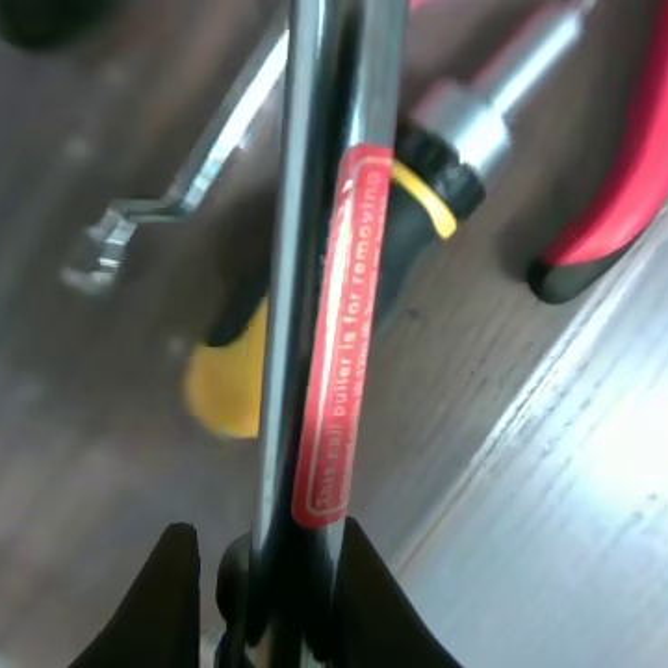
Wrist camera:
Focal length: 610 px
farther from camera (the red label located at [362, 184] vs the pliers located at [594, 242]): pliers
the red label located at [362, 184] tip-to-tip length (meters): 0.04
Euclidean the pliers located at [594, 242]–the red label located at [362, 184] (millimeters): 81
